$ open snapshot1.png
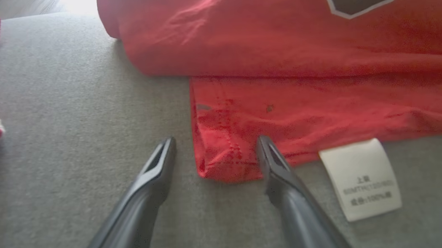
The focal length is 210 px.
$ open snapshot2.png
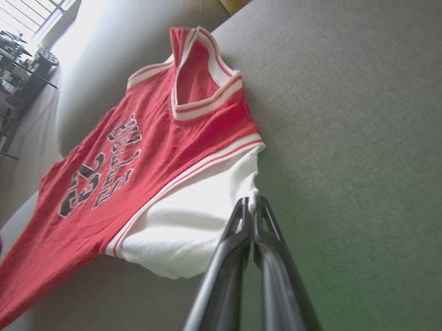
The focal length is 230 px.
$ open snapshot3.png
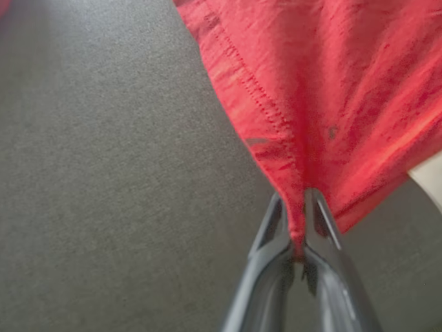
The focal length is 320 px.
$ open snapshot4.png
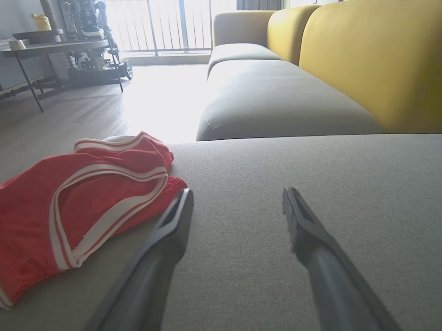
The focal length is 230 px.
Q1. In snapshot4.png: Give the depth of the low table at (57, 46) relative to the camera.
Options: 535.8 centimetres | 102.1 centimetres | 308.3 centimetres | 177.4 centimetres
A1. 177.4 centimetres

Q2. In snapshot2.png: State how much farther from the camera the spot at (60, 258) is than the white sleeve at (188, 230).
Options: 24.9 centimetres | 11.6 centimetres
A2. 11.6 centimetres

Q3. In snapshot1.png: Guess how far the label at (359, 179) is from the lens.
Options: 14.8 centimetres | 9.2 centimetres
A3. 9.2 centimetres

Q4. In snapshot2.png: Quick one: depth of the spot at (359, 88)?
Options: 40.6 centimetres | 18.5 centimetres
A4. 18.5 centimetres

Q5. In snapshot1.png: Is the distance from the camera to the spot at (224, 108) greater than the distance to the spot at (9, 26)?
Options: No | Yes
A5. No

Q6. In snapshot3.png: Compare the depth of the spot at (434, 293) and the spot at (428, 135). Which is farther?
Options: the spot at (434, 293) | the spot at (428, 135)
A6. the spot at (434, 293)

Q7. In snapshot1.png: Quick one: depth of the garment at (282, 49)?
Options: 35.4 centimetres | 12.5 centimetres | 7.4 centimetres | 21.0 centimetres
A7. 12.5 centimetres

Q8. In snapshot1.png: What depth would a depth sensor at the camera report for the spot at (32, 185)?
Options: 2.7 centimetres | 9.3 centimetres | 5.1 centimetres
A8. 9.3 centimetres

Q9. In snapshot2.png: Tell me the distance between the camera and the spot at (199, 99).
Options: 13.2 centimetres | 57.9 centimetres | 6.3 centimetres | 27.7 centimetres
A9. 27.7 centimetres

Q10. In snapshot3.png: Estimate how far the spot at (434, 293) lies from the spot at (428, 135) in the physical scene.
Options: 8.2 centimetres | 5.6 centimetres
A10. 8.2 centimetres

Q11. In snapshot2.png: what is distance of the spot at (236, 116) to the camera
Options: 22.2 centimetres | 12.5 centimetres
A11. 22.2 centimetres

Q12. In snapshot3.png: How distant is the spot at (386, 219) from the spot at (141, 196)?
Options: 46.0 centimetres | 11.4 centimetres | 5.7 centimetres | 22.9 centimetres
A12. 11.4 centimetres

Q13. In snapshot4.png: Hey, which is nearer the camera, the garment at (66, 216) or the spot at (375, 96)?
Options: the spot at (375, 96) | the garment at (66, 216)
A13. the garment at (66, 216)

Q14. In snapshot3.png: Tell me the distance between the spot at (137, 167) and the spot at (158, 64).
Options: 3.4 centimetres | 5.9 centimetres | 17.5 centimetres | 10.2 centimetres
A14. 5.9 centimetres

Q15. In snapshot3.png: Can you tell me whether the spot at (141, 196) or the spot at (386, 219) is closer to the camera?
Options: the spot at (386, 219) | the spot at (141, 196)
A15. the spot at (386, 219)

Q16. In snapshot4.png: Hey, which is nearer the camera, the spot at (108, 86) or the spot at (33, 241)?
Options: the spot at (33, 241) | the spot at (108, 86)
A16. the spot at (33, 241)

